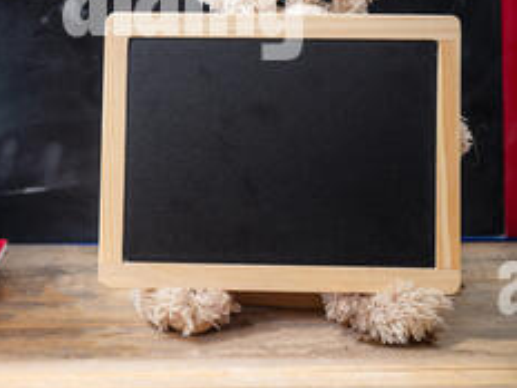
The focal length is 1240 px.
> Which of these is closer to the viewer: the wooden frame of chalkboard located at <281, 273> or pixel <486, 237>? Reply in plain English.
The wooden frame of chalkboard located at <281, 273> and pixel <486, 237> differ in depth, and the closer of them is the wooden frame of chalkboard located at <281, 273>.
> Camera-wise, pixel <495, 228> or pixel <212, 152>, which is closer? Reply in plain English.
Between pixel <495, 228> and pixel <212, 152>, the lens is nearest to pixel <212, 152>.
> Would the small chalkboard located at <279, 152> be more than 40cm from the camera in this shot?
yes
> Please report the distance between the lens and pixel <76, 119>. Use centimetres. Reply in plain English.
The distance between the lens and pixel <76, 119> is 112.8cm.
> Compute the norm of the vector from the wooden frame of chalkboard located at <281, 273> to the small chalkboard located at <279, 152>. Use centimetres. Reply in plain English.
Straight-line distance, the wooden frame of chalkboard located at <281, 273> to the small chalkboard located at <279, 152>: 8.5cm.
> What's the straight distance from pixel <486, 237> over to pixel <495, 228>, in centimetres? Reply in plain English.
Pixel <486, 237> and pixel <495, 228> sit about 1.2cm from each other.
